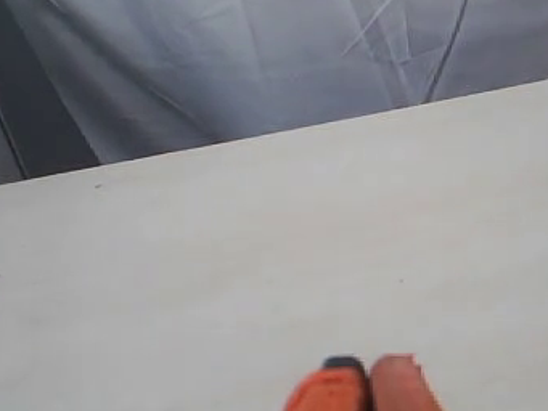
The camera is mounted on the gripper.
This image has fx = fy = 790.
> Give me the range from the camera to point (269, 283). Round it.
Approximately 50 cm.
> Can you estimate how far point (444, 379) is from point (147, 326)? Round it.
Approximately 19 cm.
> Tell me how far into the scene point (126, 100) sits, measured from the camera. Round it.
Approximately 95 cm.
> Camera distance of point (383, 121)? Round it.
Approximately 67 cm.
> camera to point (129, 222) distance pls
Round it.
Approximately 61 cm.
